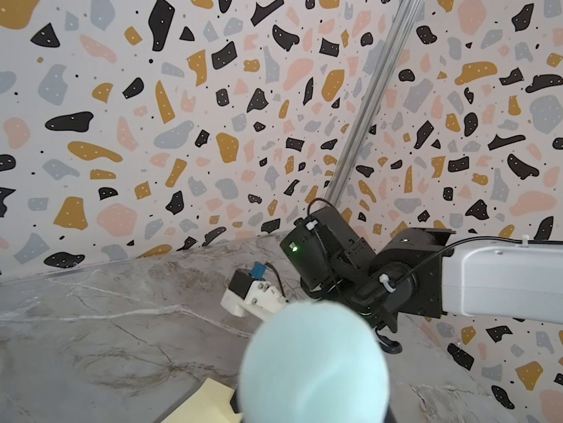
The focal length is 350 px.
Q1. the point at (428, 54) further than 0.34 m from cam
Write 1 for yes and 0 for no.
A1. 1

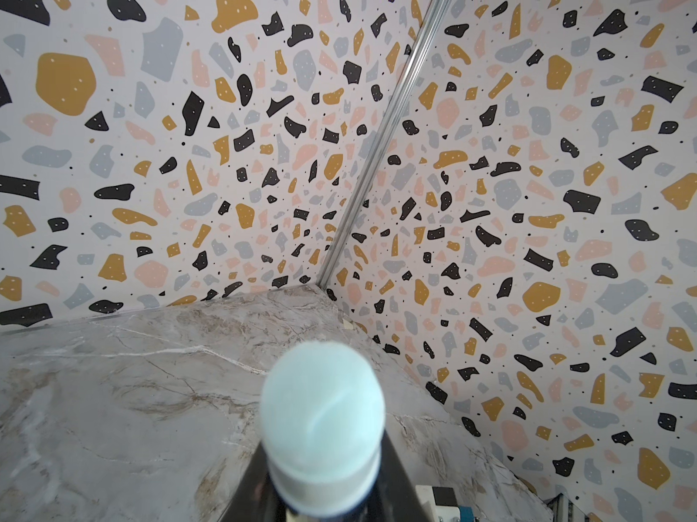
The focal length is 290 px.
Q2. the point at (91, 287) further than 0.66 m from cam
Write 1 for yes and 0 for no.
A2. 0

